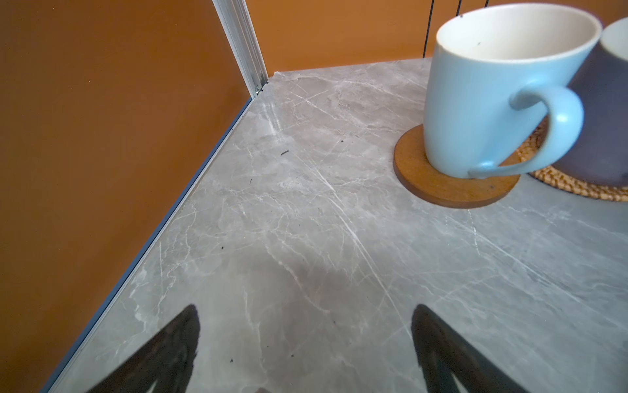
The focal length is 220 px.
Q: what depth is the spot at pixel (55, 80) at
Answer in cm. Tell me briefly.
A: The camera is separated from the spot at pixel (55, 80) by 20.4 cm.
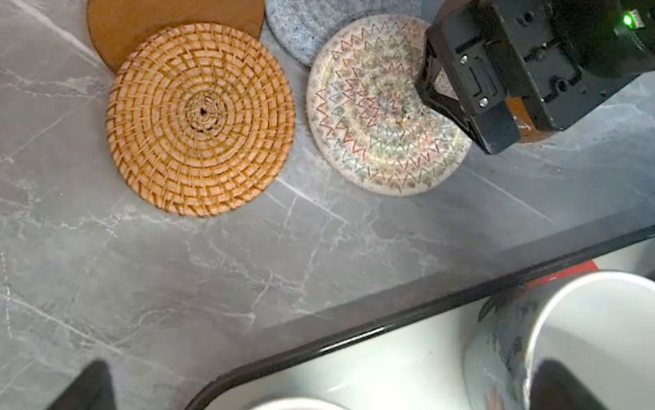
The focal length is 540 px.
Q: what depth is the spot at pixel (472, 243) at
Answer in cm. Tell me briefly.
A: The camera is separated from the spot at pixel (472, 243) by 33.0 cm.
